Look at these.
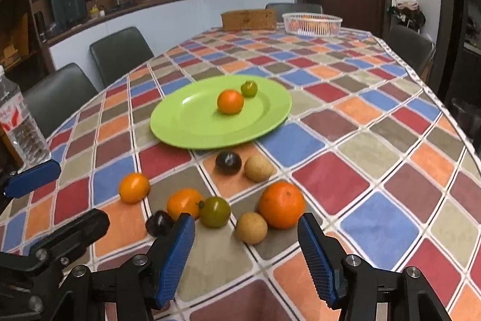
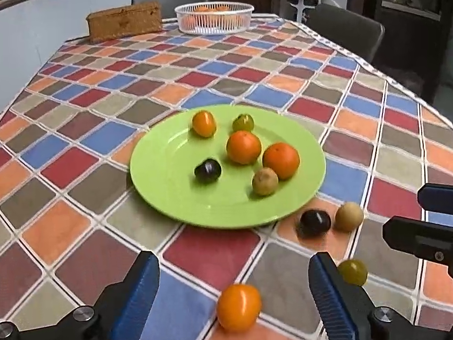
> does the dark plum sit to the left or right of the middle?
right
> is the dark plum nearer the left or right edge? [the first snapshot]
left
